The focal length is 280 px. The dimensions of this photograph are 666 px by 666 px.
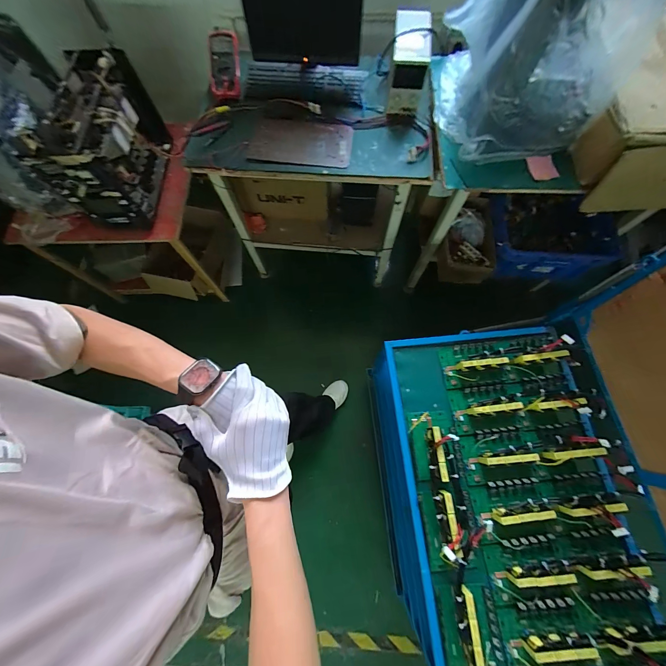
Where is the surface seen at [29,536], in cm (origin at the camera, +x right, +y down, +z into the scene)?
(-21.6, 14.5, 20.0)

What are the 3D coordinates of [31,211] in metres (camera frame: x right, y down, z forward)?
(-1.086, -0.437, 1.014)

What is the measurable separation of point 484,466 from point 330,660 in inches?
42.54

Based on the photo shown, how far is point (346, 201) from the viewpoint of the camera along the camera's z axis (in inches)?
48.69

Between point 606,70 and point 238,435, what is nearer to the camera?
point 238,435

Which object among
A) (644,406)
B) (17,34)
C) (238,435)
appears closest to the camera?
(238,435)

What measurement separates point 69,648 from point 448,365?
88.9cm

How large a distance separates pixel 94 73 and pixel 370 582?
2083 millimetres

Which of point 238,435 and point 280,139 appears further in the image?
point 280,139

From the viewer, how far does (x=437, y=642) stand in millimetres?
682

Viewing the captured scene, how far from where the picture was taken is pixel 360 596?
1.172 meters

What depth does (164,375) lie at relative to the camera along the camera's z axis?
0.362m

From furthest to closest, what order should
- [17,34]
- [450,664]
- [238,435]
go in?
[17,34] → [450,664] → [238,435]

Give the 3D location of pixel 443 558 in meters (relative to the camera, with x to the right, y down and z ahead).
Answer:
(0.277, 0.567, 0.709)

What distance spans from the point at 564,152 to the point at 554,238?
1.221 ft

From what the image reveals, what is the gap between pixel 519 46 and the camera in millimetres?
701

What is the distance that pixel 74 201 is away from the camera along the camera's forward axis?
37.39 inches

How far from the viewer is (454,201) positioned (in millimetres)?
990

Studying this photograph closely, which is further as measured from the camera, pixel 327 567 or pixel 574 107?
pixel 327 567

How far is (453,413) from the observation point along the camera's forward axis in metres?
0.841

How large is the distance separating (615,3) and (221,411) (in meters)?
1.256

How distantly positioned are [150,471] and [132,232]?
104.3 centimetres

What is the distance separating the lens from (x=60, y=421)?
29.3 cm
